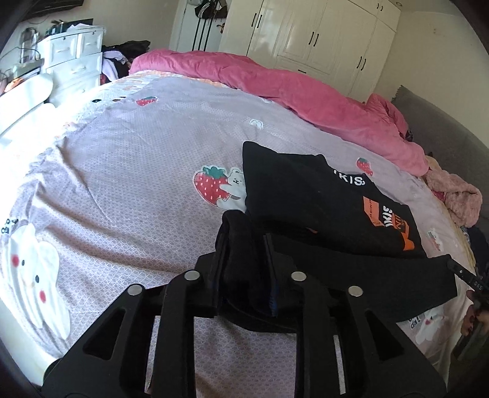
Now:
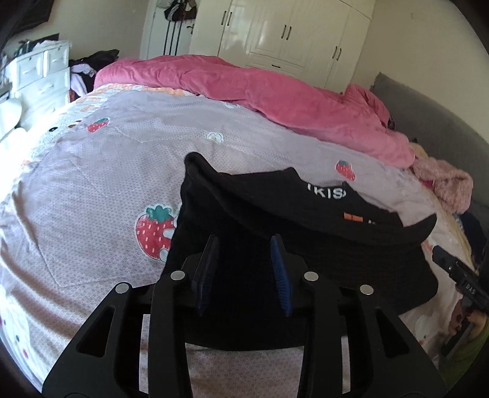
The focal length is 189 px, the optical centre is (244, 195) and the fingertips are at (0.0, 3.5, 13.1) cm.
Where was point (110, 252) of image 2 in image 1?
[170, 195]
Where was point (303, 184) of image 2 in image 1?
[330, 169]
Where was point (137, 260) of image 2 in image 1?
[197, 204]
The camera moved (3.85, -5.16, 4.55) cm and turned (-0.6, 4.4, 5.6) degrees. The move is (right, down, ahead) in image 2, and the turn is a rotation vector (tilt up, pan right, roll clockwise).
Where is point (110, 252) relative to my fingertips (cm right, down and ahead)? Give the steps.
Match in image 1: (170, 195)
Lens distortion: too large to triangulate
Depth ~ 15.2 cm
Right of the camera ~ -13.9 cm
Down from the camera ~ 5.9 cm
Offset = (right, down, depth) - fingertips = (-13.9, 5.9, 15.2) - (0.0, 3.5, 13.1) = (-13.9, 2.4, 2.1) cm
Between the fingers? no
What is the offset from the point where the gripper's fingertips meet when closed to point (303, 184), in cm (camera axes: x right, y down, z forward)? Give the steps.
Match in image 1: (330, 169)
Lens distortion: too large to triangulate
Depth ~ 30.9 cm
Right of the camera ~ 10.0 cm
Down from the camera ~ -1.9 cm
Offset = (right, down, depth) - fingertips = (10.0, -1.9, 30.9) - (0.0, 3.5, 13.1) = (10.0, -5.4, 17.8) cm
Between the fingers? no
